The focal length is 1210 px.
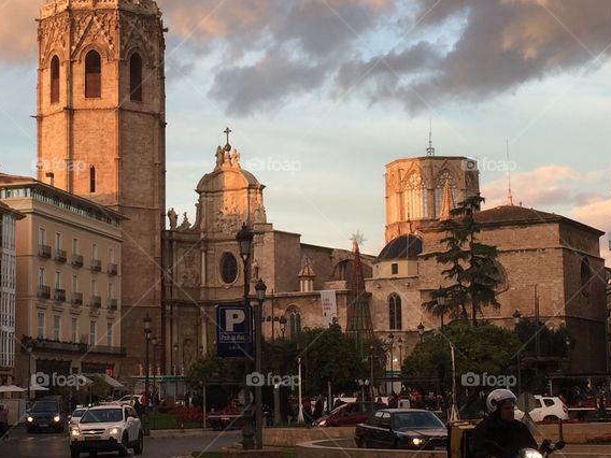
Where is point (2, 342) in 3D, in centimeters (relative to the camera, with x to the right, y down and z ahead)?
(-1897, 711, 7536)

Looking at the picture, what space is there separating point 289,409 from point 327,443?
38.1m

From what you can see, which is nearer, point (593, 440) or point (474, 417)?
point (593, 440)

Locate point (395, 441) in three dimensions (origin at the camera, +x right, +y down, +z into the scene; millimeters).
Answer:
(2107, 4994, 28657)

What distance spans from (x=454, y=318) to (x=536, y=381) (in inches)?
430

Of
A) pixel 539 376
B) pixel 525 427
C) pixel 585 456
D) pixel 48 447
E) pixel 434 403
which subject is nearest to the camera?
pixel 525 427

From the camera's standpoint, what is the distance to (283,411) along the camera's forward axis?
215ft

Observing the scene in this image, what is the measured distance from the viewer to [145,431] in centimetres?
4934

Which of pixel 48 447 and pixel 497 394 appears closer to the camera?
pixel 497 394

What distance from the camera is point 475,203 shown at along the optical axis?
2738 inches

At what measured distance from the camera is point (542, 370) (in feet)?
181

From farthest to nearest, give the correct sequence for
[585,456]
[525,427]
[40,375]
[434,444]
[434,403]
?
[40,375] > [434,403] > [434,444] > [585,456] > [525,427]

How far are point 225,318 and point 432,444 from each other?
564 cm

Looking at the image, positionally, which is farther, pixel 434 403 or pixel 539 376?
pixel 434 403

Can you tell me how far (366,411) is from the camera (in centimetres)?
4601

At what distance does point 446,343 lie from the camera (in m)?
61.9

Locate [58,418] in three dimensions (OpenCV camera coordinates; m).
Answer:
(-11.18, 8.60, 54.58)

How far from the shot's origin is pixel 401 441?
2844 centimetres

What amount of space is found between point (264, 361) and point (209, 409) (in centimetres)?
441

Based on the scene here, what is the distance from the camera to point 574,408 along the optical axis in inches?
2118

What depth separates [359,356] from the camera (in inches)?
2803

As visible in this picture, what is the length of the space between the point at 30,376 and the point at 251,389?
110ft

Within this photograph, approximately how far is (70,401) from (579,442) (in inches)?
1991
